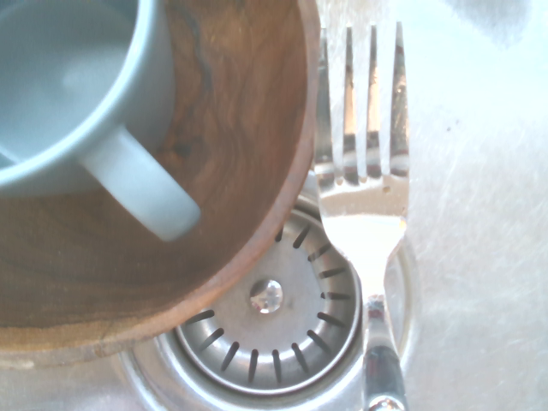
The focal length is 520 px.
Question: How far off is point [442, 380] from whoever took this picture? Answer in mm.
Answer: 200 mm

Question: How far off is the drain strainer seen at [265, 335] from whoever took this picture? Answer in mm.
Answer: 196 mm

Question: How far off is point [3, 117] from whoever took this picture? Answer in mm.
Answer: 180 mm

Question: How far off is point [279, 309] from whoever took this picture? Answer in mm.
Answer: 197 mm

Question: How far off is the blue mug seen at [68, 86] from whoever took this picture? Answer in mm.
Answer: 183 mm

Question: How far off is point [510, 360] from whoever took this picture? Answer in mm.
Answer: 201 mm

